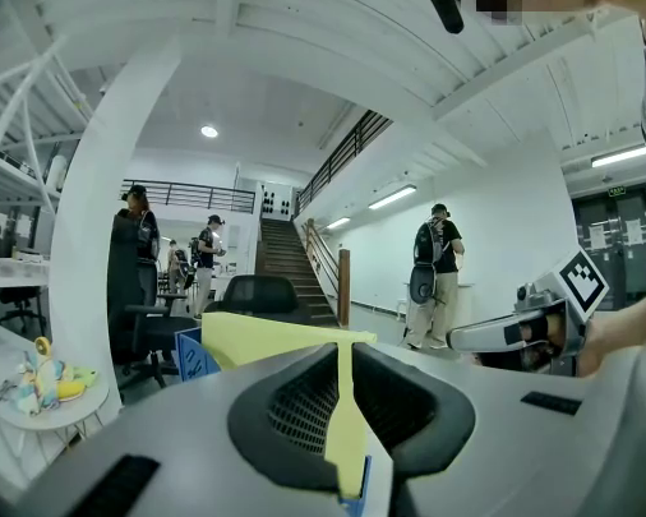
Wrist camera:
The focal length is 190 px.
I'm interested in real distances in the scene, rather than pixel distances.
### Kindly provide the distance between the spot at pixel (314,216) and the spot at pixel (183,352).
The straight-line distance between the spot at pixel (314,216) and the spot at pixel (183,352) is 4.88 metres.

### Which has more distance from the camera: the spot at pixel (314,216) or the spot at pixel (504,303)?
Depth comparison of the spot at pixel (504,303) and the spot at pixel (314,216): the farther is the spot at pixel (314,216).

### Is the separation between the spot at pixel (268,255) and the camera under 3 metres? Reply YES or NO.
NO.

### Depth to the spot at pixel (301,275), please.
Seen from the camera, the spot at pixel (301,275) lies at a depth of 4.10 metres.

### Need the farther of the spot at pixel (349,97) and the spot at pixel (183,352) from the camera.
Checking the spot at pixel (349,97) against the spot at pixel (183,352), the farther from the camera turns out to be the spot at pixel (349,97).

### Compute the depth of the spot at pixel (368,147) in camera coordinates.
The spot at pixel (368,147) lies at roughly 2.56 metres from the camera.

